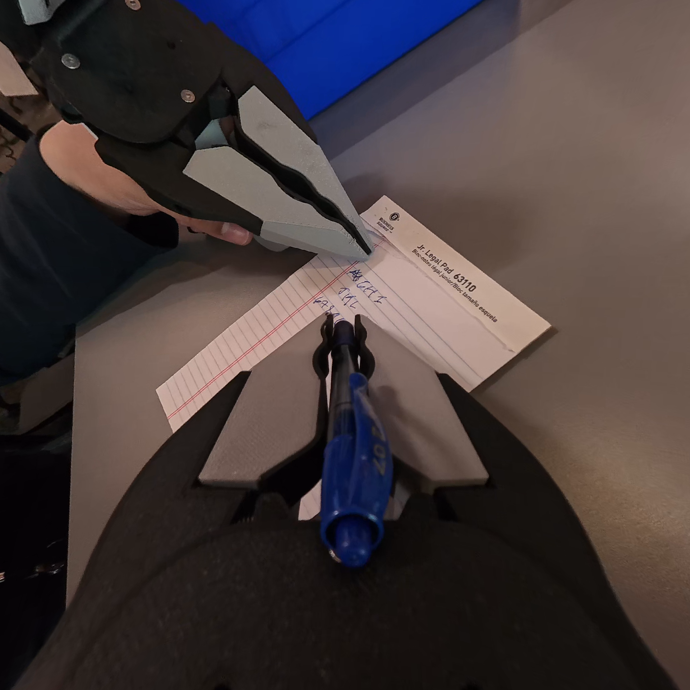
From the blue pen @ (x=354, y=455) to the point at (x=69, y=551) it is 25.7 centimetres.
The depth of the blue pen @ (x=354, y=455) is 5.6 centimetres.
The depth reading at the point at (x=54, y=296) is 23.8 centimetres.
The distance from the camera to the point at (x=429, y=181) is 18.8 centimetres.
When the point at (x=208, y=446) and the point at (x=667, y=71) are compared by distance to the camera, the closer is the point at (x=208, y=446).
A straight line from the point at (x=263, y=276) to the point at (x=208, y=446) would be 16.0 centimetres long.
